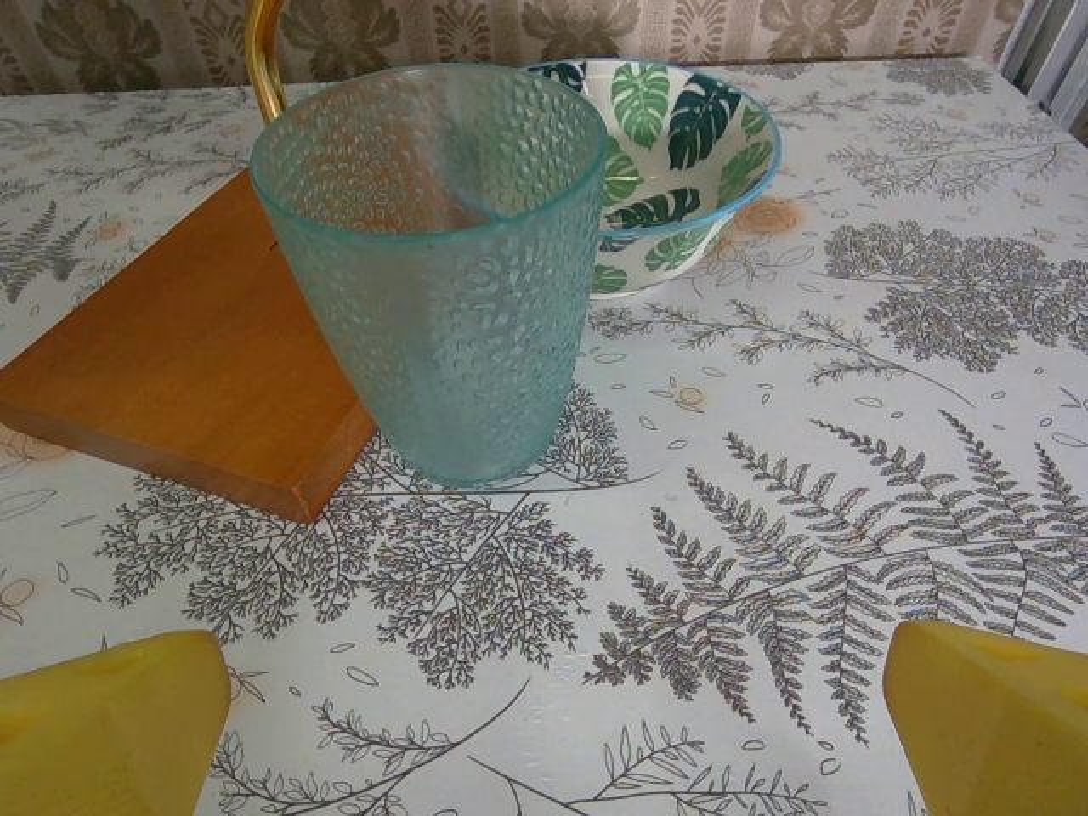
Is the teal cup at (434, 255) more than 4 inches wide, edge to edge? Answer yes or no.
no

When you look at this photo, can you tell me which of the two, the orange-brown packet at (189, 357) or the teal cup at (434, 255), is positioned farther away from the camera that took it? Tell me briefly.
The orange-brown packet.

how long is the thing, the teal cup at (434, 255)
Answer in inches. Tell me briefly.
Best guess, 4.0 inches.

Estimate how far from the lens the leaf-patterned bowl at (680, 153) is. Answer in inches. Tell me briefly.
The leaf-patterned bowl at (680, 153) sits about 10.6 inches away.

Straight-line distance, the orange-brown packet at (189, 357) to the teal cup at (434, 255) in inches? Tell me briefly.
approx 5.2 inches

